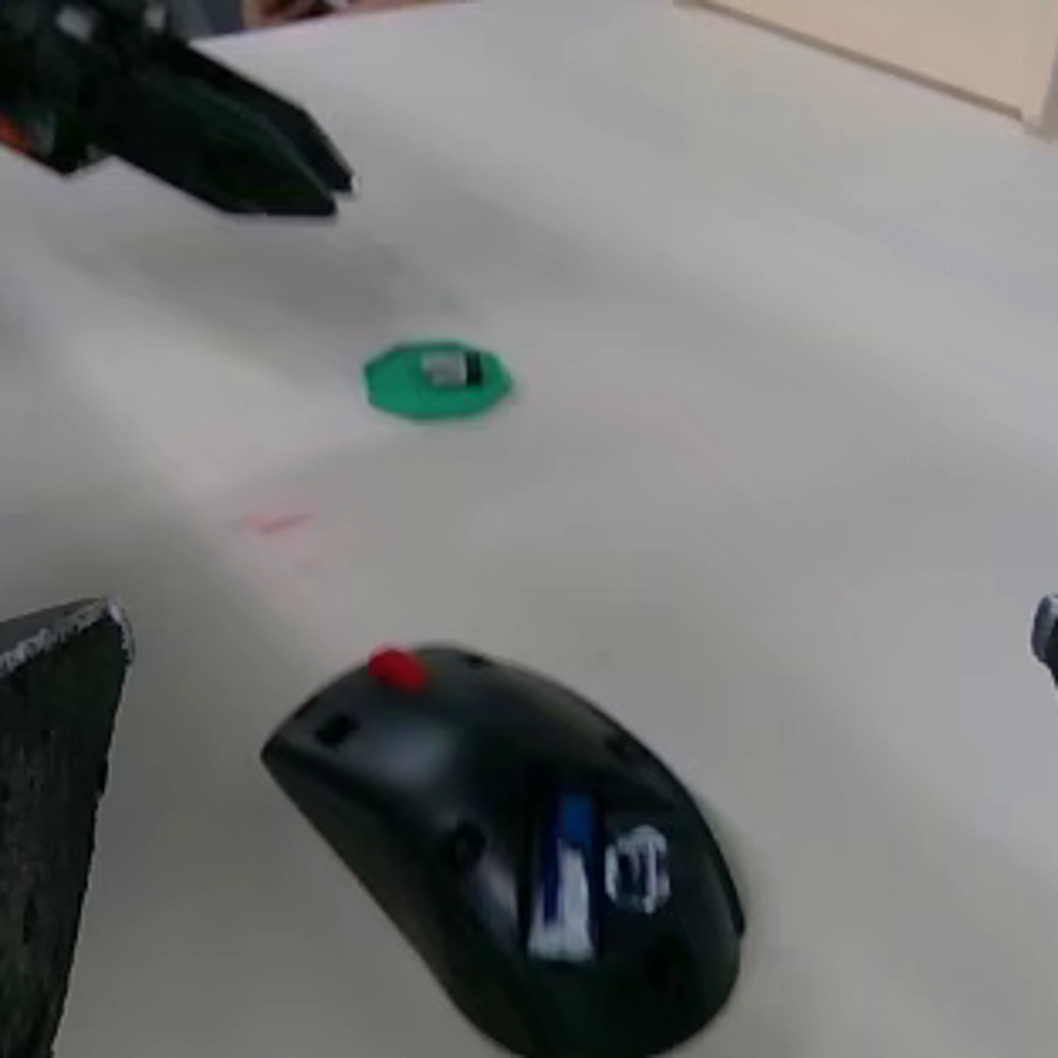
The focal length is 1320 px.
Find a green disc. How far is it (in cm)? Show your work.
Position in the image: (424, 380)
Edge pixels: (366, 381), (508, 381)
Apparent size = 508 − 366 = 142 px
Real size ≈ 4.5 cm
Distance from the camera = focal length × real size ÷ apparent size = 1320 × 4.5 ÷ 142 = 41.8 cm
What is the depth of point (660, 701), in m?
0.31
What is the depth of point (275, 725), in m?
0.30
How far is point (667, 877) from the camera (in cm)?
24.0
